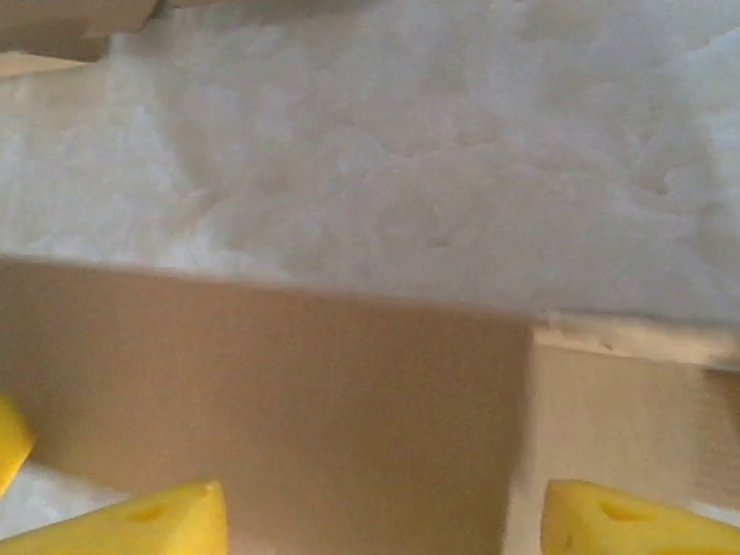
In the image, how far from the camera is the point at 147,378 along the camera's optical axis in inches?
5.19

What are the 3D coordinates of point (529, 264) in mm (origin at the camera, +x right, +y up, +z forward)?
(64, 5, 250)

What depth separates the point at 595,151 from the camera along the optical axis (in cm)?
24.2

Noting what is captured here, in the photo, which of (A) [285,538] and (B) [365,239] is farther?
(B) [365,239]

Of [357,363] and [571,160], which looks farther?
[571,160]

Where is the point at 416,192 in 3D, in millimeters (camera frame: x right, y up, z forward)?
(20, 37, 275)

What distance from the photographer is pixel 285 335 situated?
118mm

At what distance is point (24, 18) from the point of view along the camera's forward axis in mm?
413

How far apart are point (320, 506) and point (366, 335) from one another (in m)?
0.031

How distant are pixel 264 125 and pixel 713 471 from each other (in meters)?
0.246

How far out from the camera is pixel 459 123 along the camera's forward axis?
0.882 feet

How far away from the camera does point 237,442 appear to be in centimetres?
12.0

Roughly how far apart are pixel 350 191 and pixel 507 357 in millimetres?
202

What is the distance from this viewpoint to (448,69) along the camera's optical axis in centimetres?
27.3

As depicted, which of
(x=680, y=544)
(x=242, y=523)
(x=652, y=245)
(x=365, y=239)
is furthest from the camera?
(x=365, y=239)

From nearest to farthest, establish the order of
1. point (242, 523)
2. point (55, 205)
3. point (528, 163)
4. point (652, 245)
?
point (242, 523), point (652, 245), point (528, 163), point (55, 205)

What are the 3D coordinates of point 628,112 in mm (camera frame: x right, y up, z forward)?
(99, 63, 237)

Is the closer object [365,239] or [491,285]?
[491,285]

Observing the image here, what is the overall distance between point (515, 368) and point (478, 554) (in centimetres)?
2.9

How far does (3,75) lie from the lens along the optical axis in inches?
16.17

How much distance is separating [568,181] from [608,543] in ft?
0.639

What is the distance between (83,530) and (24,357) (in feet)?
0.292

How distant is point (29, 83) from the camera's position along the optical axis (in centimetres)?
40.8
